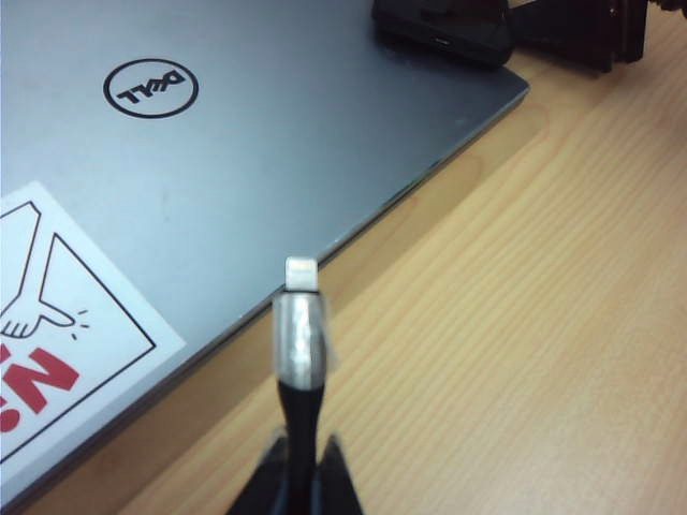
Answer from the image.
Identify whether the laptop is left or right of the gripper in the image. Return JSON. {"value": "left"}
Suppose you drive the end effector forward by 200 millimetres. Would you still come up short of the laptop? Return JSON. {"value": false}
